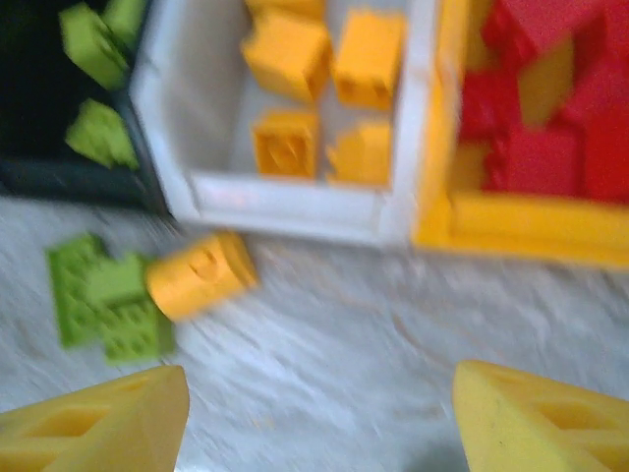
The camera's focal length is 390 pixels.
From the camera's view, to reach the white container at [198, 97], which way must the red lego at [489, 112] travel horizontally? Left.
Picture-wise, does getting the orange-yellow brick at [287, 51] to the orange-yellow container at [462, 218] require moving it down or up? Down.
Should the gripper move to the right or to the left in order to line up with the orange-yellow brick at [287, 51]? Left.
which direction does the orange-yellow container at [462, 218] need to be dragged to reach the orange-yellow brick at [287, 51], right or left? Left.
